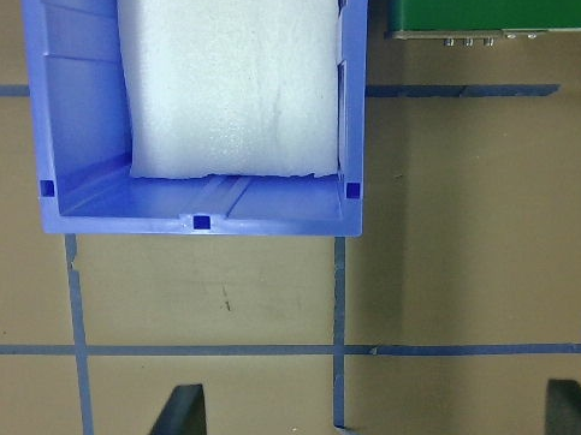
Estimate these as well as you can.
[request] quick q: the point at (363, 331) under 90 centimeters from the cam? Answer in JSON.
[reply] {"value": true}
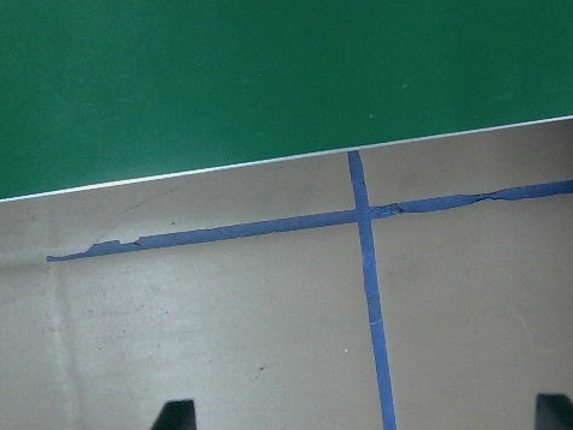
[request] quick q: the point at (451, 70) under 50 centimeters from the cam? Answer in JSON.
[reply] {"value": true}
